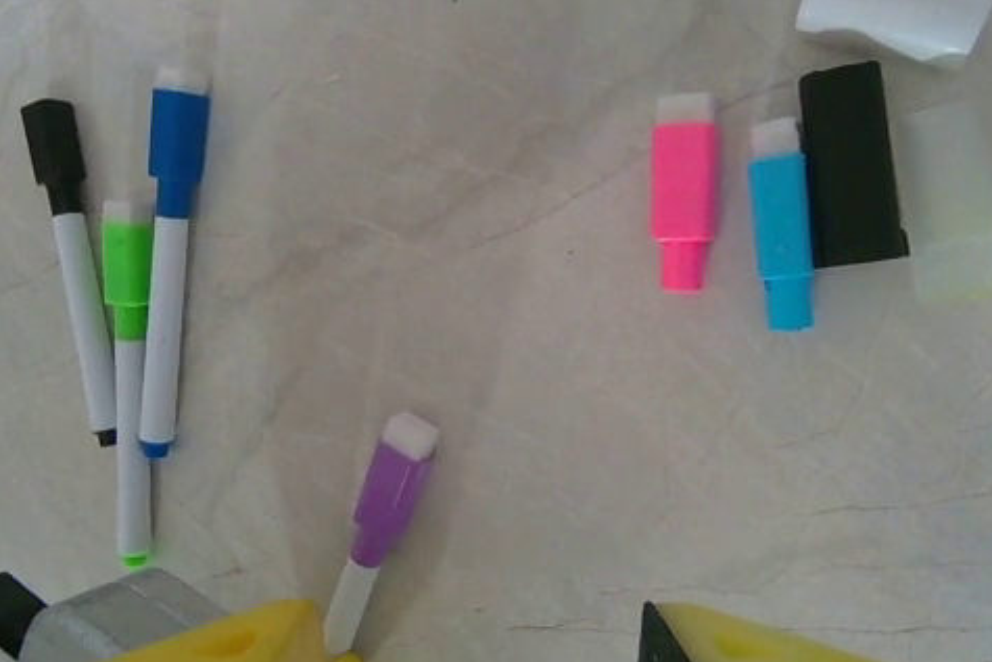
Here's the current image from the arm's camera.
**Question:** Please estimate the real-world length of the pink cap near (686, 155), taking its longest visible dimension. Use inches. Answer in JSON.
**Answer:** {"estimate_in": 1.6}

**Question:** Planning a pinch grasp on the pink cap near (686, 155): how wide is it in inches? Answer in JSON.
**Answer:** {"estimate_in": 0.5}

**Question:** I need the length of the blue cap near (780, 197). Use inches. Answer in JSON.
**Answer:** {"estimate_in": 1.4}

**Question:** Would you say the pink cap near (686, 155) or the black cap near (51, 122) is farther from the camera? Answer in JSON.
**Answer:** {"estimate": "black cap"}

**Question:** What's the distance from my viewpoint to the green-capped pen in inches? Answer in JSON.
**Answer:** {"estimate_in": 9.3}

